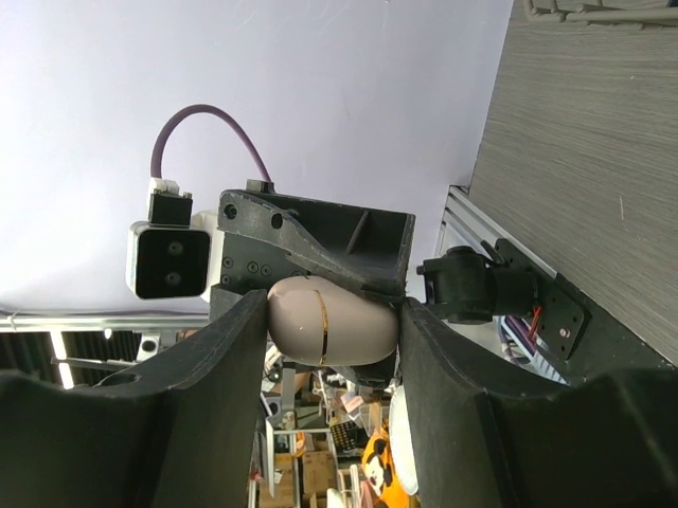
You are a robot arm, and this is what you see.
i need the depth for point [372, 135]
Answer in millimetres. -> ~721 mm
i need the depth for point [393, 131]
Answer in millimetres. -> ~722 mm
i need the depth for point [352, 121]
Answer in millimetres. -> ~704 mm
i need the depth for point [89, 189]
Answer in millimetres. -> ~685 mm
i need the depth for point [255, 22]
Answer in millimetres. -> ~618 mm
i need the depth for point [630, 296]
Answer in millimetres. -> ~389 mm
